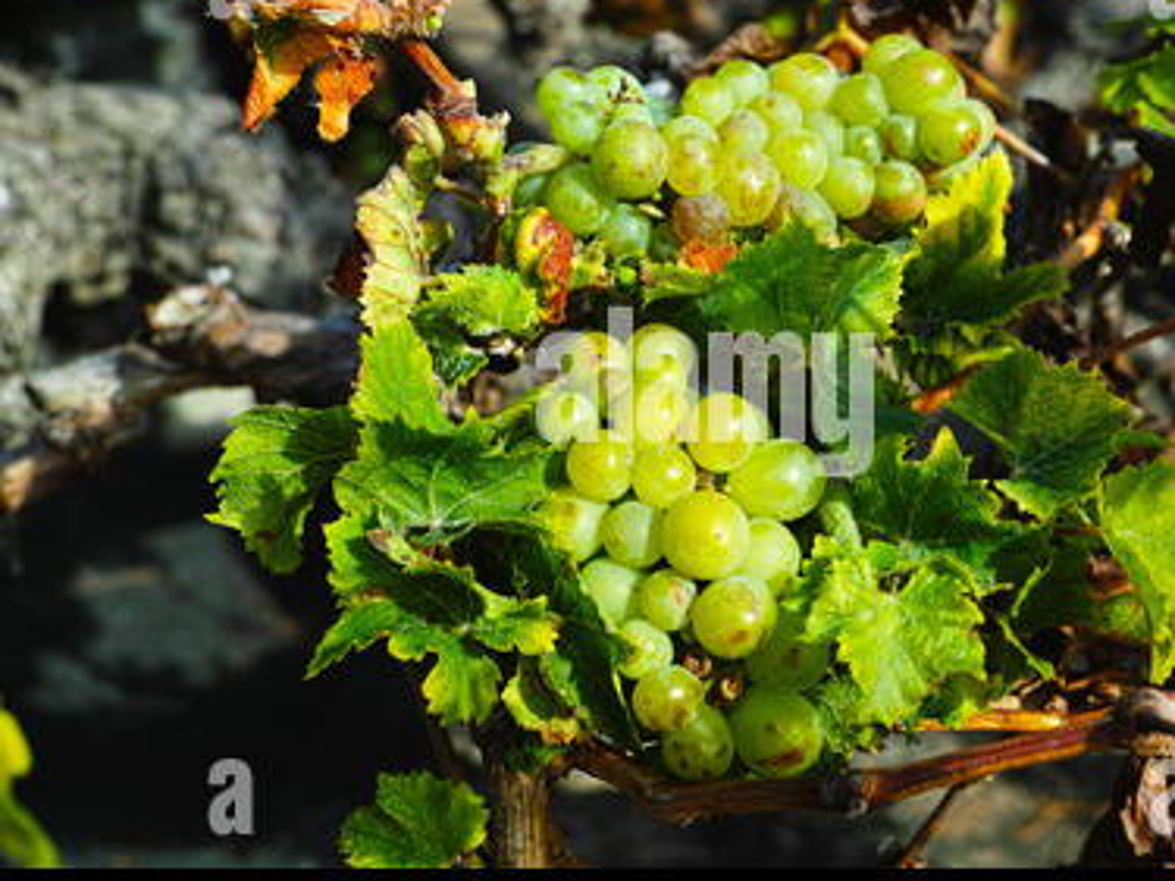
At what distance from the camera does the grape stem at 991,754 appear? Reply in plain English. Answer: The distance from the camera to the grape stem at 991,754 comes out to 27.7cm.
What is the depth value of the green leaf at 1164,550? Reply in plain English. Answer: Looking through the camera, the green leaf at 1164,550 is about 28.4cm away.
please estimate depth for pixel 653,722
Reply in plain English. Answer: The distance from the camera to pixel 653,722 comes out to 27.2cm.
Say the depth of the vine leaf at 969,274. Reply in plain English. Answer: From the lens, the vine leaf at 969,274 is about 30.6cm away.
